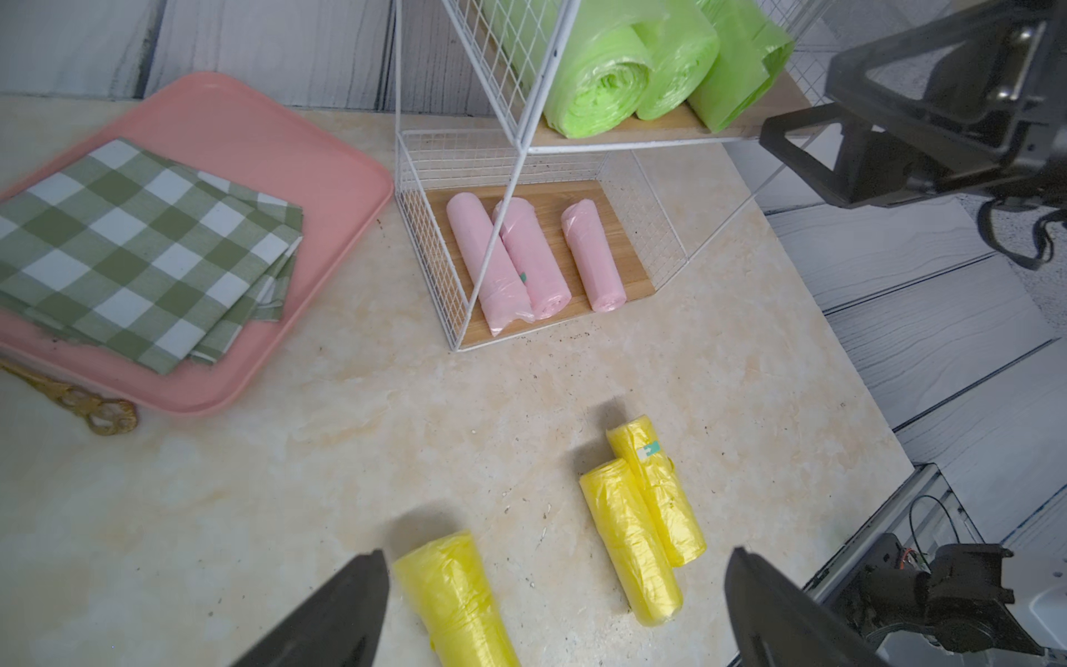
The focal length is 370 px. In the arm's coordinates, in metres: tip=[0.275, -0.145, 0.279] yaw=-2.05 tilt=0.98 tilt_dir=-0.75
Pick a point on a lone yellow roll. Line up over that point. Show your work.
Lone yellow roll: pixel (457, 596)
Where the gripper would land: (439, 555)
Offset right in the image ≈ 0.015 m
Offset up in the image ≈ -0.025 m
Image right, in the arm's axes = (cos(yaw), sin(yaw)) = (cos(-2.05), sin(-2.05)) = (-0.461, -0.887)
Image up, in the arm's axes = (-sin(yaw), cos(yaw)) = (0.887, -0.461)
Move = offset right × image right + offset up × image up = 0.015 × (-0.461, -0.887) + (-0.025) × (0.887, -0.461) = (-0.029, -0.002) m
Goal = tip + move = (0.275, -0.145) + (-0.029, -0.002) = (0.246, -0.147) m
Distance to move = √((-0.029)² + (-0.002)²) = 0.029 m
Lined up already (within 0.02 m)? 0.029 ≥ 0.02, so no
